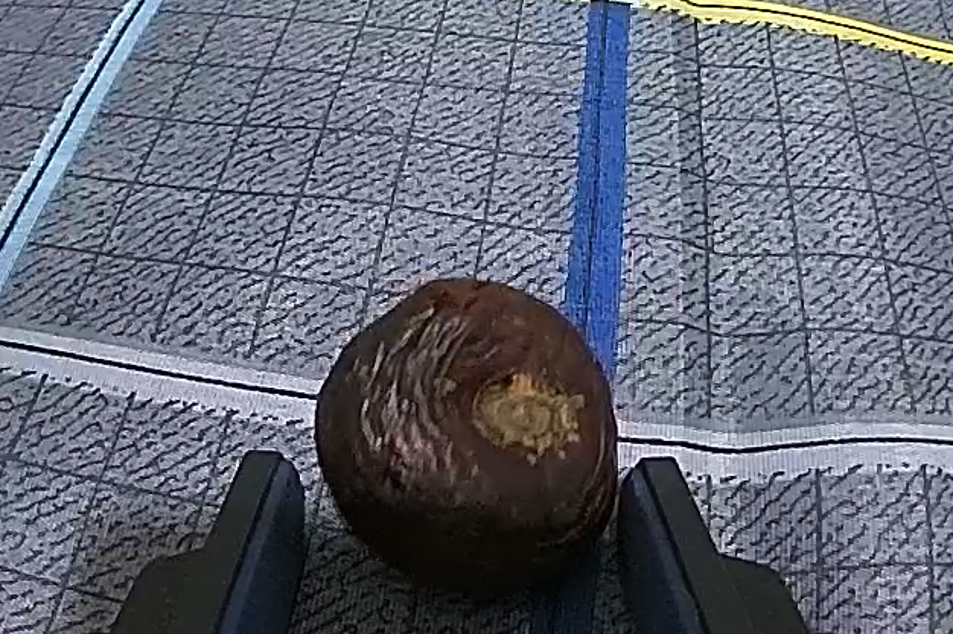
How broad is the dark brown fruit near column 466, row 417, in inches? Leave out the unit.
1.4
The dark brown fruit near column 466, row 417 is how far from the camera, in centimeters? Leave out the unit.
10.4
